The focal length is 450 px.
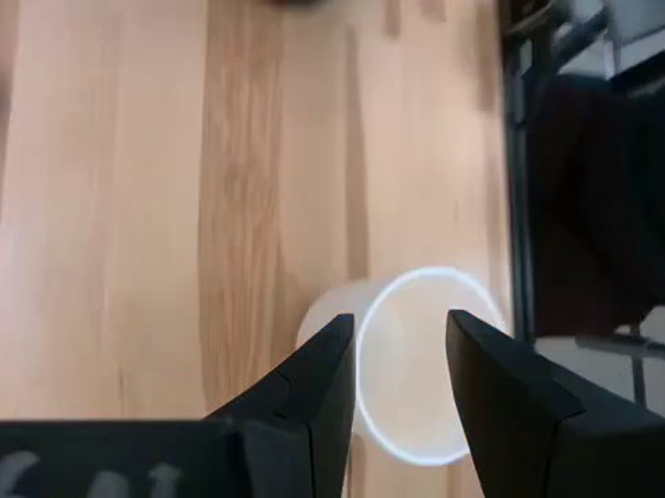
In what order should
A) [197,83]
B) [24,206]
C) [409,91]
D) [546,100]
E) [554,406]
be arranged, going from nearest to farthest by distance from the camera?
[554,406] < [24,206] < [197,83] < [409,91] < [546,100]

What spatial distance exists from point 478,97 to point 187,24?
0.222 meters

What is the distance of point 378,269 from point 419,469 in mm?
136

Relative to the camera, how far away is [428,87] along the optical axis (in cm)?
33.5

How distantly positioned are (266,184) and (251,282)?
6.0cm

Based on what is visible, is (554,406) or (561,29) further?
(561,29)

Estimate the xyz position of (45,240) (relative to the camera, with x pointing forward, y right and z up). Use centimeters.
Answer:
(22.2, -13.8, 0.4)

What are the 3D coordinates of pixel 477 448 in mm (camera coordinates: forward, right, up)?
(85, 28, -39)

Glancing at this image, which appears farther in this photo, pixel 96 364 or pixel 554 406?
pixel 96 364

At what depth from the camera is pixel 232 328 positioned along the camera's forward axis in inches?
9.96

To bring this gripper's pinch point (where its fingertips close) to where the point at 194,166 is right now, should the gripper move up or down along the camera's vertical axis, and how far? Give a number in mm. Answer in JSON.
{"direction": "up", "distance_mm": 66}

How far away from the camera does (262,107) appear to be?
277mm

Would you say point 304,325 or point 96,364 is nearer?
point 96,364

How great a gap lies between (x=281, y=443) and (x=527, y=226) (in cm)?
36.1

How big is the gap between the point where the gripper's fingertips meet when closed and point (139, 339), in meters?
0.171

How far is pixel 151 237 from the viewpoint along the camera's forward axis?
0.242 metres

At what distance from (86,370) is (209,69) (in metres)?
0.176

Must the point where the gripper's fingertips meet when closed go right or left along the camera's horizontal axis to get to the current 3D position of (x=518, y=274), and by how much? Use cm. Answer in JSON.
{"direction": "right", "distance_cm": 13.4}

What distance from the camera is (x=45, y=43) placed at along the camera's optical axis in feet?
0.764

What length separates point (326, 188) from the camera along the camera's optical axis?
28.9 centimetres

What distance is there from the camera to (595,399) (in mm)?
61

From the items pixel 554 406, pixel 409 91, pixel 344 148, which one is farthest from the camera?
pixel 409 91

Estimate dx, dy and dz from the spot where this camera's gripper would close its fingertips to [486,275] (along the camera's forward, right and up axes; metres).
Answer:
(0.229, 0.102, -0.001)

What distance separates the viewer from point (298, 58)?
11.49 inches

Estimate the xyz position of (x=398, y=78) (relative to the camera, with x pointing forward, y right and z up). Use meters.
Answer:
(0.324, 0.048, 0.124)

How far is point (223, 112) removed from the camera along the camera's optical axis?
0.875ft

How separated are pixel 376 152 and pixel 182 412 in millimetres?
200
